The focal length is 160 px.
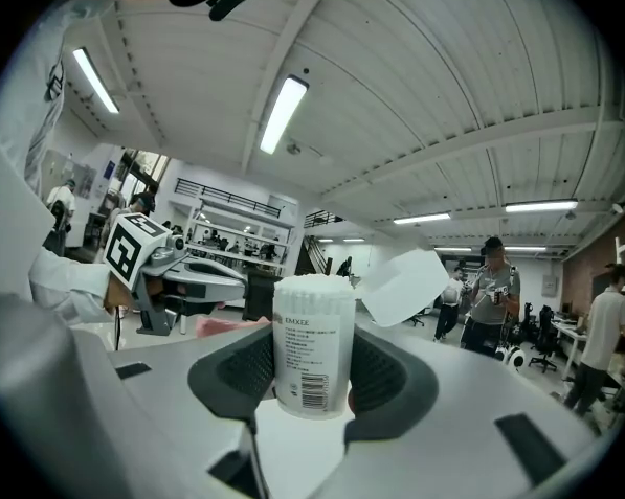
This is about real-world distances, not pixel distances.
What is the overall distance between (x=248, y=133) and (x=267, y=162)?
44.90 inches

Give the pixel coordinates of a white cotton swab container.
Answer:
[314, 342]

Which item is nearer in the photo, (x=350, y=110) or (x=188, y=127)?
(x=350, y=110)

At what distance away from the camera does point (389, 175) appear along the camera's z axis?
2295 mm

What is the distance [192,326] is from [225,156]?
345.1 cm

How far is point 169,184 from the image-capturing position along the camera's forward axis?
6.790 metres

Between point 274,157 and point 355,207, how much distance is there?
2.671 m

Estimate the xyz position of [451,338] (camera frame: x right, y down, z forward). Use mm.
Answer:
(3647, 2358, 3070)

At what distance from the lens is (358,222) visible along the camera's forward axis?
4981mm

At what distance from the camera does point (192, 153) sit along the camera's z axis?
2867 mm

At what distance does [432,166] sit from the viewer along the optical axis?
78.92 inches

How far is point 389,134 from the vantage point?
1.731 m

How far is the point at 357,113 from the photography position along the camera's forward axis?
1.559 metres

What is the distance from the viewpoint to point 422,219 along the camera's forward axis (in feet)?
9.634

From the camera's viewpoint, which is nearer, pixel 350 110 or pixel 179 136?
pixel 350 110

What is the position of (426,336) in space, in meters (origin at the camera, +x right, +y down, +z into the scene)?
(2.892, 2.222, 3.261)

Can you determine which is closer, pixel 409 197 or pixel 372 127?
pixel 372 127

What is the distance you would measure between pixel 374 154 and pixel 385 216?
2651mm
